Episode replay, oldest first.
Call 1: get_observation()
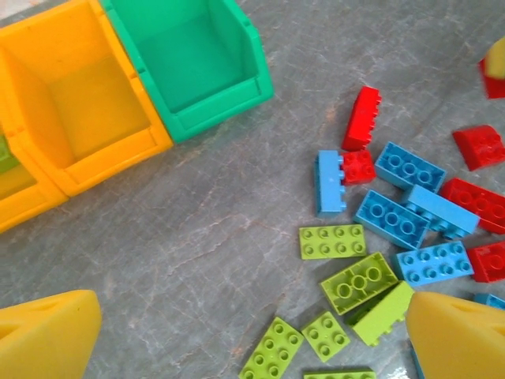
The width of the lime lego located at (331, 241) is 3 centimetres.
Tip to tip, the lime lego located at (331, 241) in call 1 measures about 7 centimetres.
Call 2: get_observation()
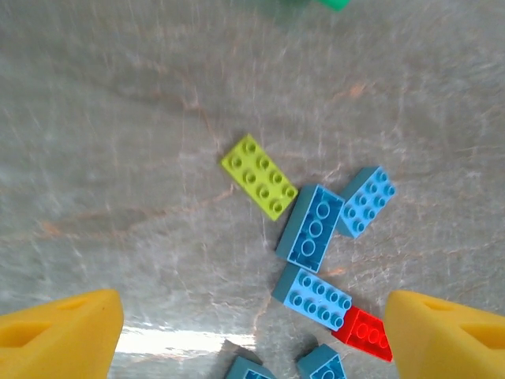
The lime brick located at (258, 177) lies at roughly 24 centimetres from the camera.
